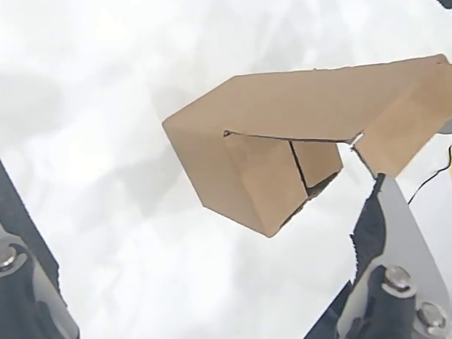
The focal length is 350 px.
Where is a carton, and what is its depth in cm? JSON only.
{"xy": [267, 134], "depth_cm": 17.0}
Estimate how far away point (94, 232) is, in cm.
24.3
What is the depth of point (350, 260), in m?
0.417
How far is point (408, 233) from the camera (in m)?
0.095
